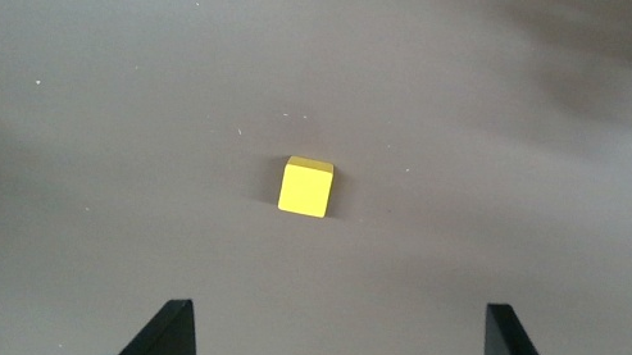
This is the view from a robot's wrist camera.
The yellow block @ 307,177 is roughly five centimetres across.
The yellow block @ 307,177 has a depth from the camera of fifty-two centimetres.
